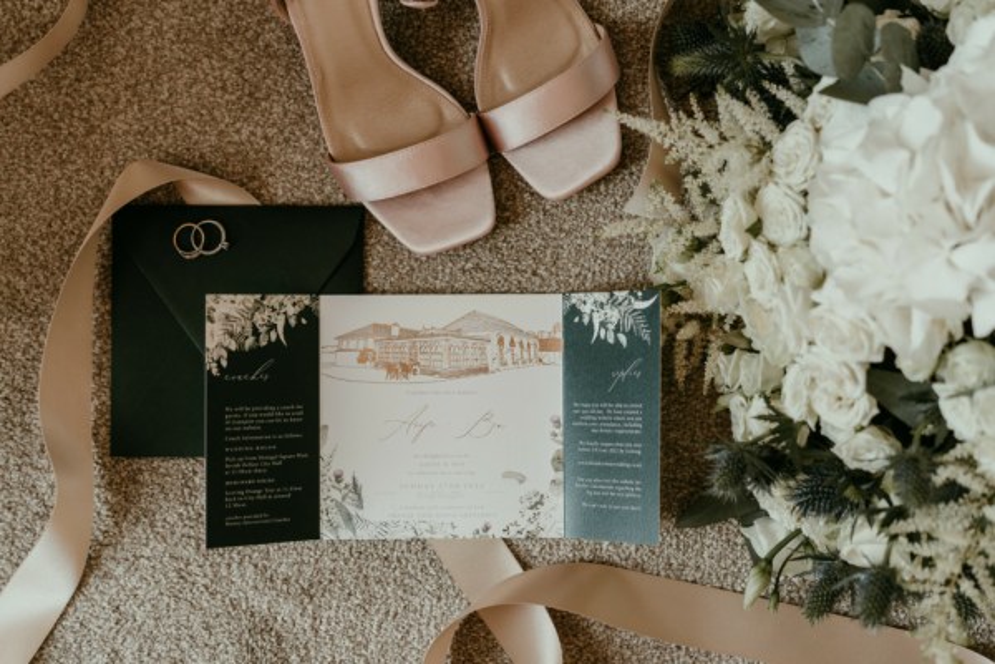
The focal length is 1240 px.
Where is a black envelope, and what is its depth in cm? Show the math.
Location: (181, 292)
Opposite edges: (111, 452), (344, 206)
Size in pixels = sqrt((344 - 111)^2 + (452 - 206)^2) = 339 px
True size: about 21.0 cm
Distance from the camera = focal length * true size / size in pixels = 1240 * 21.0 / 339 = 76.8 cm
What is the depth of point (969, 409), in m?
0.593
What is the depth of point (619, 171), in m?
0.784
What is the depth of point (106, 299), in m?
0.777
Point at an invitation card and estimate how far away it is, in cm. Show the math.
Location: (431, 417)
Opposite edges: (206, 420), (657, 414)
Size in pixels = sqrt((657 - 206)^2 + (420 - 414)^2) = 451 px
True size: about 28.1 cm
Distance from the camera = focal length * true size / size in pixels = 1240 * 28.1 / 451 = 77.3 cm
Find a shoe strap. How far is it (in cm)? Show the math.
Location: (413, 165)
Opposite edges: (342, 186), (486, 141)
Size in pixels = sqrt((486 - 342)^2 + (186 - 141)^2) = 151 px
True size: about 9.2 cm
Distance from the camera = focal length * true size / size in pixels = 1240 * 9.2 / 151 = 75.5 cm
